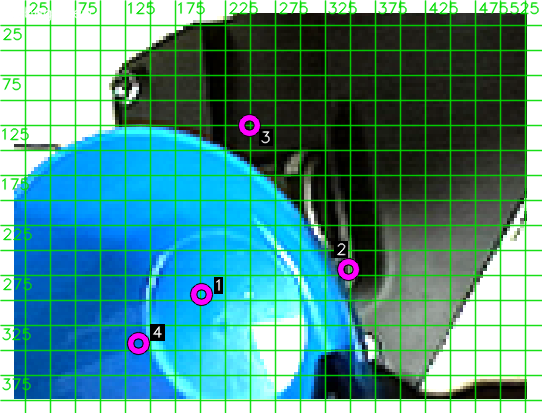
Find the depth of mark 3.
It's 548 mm away.
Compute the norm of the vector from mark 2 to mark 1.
Roughly 241 mm in a straight line.
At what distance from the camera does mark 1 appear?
Mark 1 sits about 185 mm away.
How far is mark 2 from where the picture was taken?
The camera is 394 mm from mark 2.
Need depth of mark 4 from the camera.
Estimated at 192 mm.
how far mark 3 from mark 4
It comes to 404 mm.
